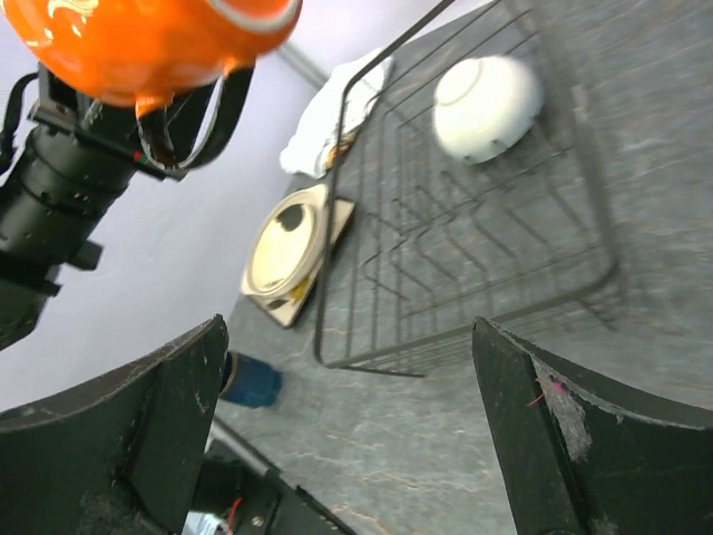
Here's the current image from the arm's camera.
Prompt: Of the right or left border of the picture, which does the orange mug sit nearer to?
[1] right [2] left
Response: 2

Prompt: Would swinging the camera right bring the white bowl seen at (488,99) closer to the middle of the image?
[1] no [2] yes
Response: 2

